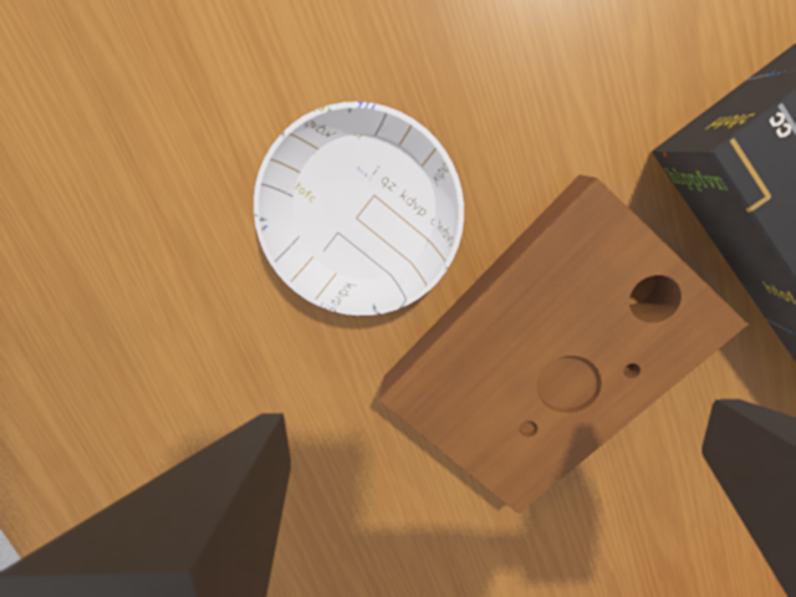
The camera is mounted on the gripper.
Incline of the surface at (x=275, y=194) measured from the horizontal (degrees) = 60
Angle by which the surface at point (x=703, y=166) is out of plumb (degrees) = 0
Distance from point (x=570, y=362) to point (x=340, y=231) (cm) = 10
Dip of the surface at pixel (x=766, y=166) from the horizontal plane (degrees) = 0
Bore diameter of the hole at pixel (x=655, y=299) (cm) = 2
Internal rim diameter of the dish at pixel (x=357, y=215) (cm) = 7
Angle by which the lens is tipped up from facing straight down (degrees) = 17
